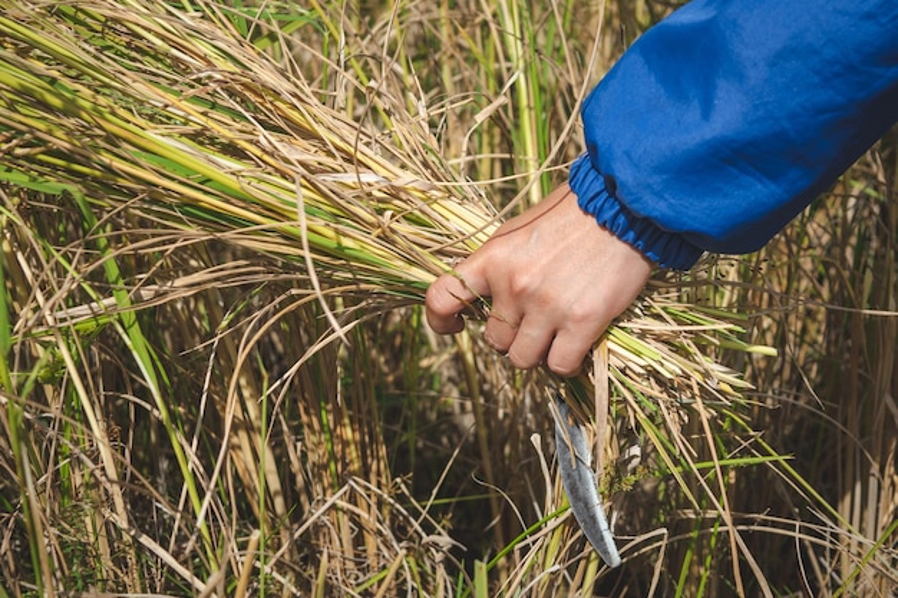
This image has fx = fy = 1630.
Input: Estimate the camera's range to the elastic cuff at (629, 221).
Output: around 82.6 centimetres
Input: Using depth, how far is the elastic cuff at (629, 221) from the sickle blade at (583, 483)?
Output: around 15.6 centimetres
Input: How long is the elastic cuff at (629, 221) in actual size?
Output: around 7.8 centimetres
